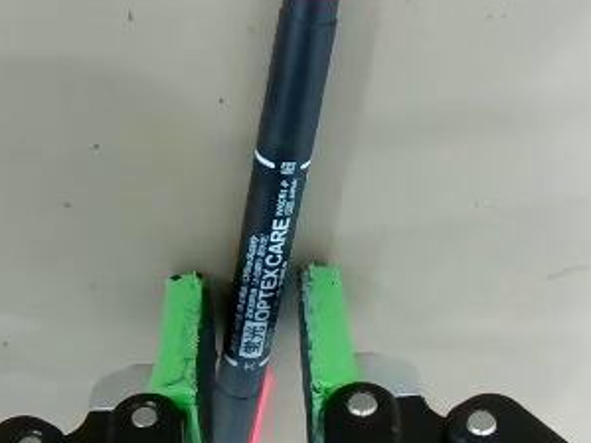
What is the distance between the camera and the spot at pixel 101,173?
Approximately 13.3 centimetres.
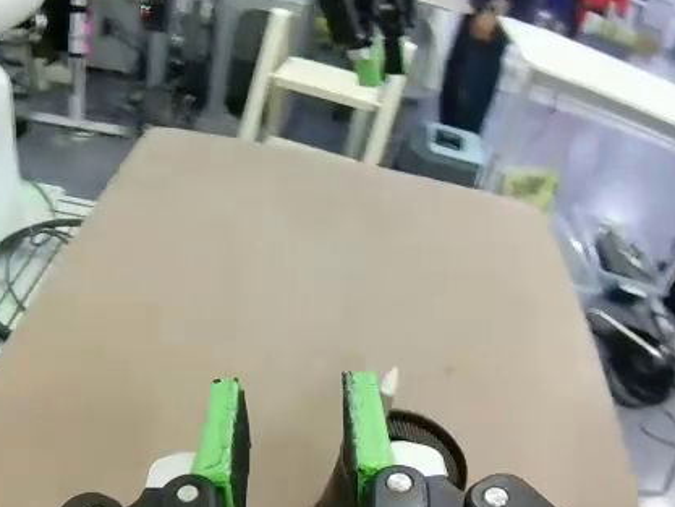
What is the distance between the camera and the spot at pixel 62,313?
Approximately 49.4 centimetres.
